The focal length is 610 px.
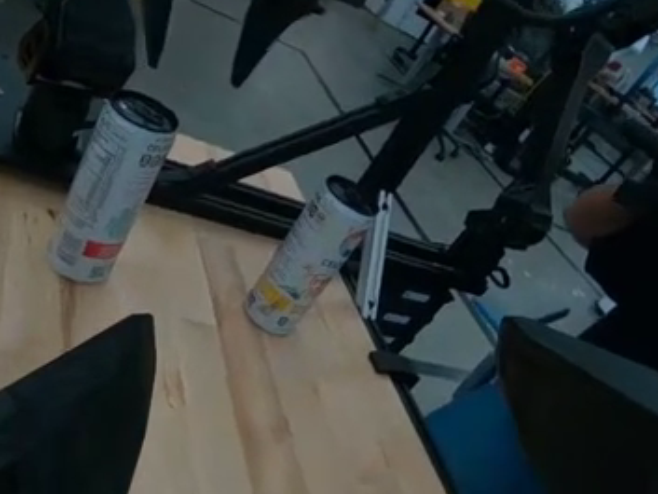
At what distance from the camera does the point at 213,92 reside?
10.945 feet

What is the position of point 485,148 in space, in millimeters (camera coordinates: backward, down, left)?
(-5412, -868, -1361)

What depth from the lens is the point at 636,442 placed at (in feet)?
0.25

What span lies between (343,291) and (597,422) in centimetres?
64.2

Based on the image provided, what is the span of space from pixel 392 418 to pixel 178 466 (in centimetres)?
24.1

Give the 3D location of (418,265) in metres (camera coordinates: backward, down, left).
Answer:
(-0.864, 0.026, -0.124)

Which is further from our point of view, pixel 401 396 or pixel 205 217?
pixel 205 217

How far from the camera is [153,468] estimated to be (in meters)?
0.40

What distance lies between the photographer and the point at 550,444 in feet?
0.31

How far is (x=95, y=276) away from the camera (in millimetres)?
495

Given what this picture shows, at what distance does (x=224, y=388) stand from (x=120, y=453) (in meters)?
0.42

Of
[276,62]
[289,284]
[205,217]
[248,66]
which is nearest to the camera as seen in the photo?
[248,66]

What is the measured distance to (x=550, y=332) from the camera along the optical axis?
0.329 feet

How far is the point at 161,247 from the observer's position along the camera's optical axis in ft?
1.95

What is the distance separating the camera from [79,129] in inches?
22.77

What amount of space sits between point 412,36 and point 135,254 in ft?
18.48

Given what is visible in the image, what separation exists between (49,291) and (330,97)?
12.951 ft

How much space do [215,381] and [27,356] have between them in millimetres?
150

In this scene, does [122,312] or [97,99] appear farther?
[97,99]

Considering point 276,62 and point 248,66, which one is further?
point 276,62

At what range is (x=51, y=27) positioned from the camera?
1.609ft

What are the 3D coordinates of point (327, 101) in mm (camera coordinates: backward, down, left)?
(-4248, -1021, 22)

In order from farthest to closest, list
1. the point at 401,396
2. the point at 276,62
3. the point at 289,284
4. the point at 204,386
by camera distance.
1. the point at 276,62
2. the point at 401,396
3. the point at 289,284
4. the point at 204,386
